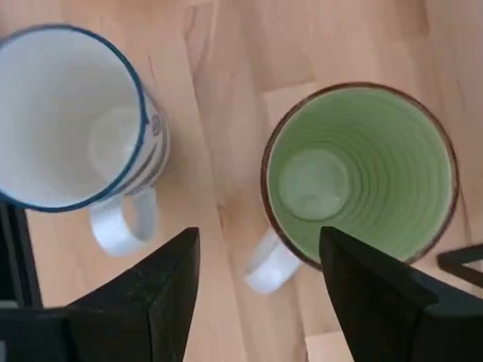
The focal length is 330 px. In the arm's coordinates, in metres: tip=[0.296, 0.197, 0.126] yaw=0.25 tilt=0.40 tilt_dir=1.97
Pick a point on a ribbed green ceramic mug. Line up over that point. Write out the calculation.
Ribbed green ceramic mug: at (359, 180)
Spot straight below the gripper: (258, 214)
Gap right in the image ≈ 0.068 m
Gap up in the image ≈ 0.024 m
Image right, in the arm's axes = (cos(yaw), sin(yaw)) = (cos(0.25), sin(0.25)) = (0.969, 0.247)
Image up, in the arm's axes = (-sin(yaw), cos(yaw)) = (-0.247, 0.969)
Move = gap right · image right + gap up · image up = 0.068 · (0.969, 0.247) + 0.024 · (-0.247, 0.969) = (0.060, 0.040) m
Goal = tip + move = (0.296, 0.197) + (0.060, 0.040) = (0.356, 0.237) m
Distance to move = √(0.060² + 0.040²) = 0.072 m
Lined up before the move (within 0.02 m)? 0.072 ≥ 0.02, so no
